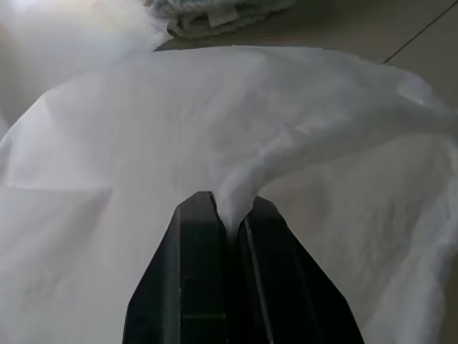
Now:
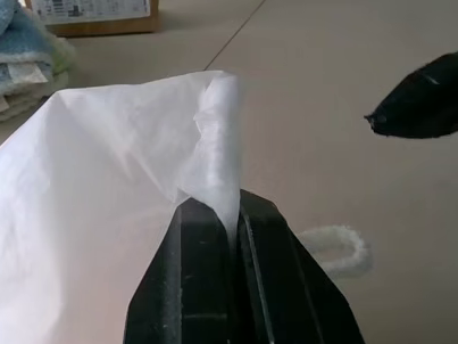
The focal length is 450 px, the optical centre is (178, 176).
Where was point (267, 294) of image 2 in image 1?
on the gripper
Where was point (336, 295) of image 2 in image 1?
on the gripper
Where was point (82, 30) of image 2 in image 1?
out of view
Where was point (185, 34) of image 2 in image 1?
out of view
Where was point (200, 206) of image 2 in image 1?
on the gripper
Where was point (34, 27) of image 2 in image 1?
out of view
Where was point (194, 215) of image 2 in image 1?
on the gripper
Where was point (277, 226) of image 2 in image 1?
on the gripper
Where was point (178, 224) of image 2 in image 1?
on the gripper
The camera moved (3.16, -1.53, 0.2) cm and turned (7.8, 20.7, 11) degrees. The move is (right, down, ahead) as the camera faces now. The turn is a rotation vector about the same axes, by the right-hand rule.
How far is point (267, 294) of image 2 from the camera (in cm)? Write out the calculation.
Same point in image 1: it moves with the camera, so can't triangulate
Estimated depth ≈ 6.2 cm
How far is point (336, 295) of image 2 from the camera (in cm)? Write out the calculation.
Same point in image 1: it moves with the camera, so can't triangulate
Estimated depth ≈ 6.4 cm
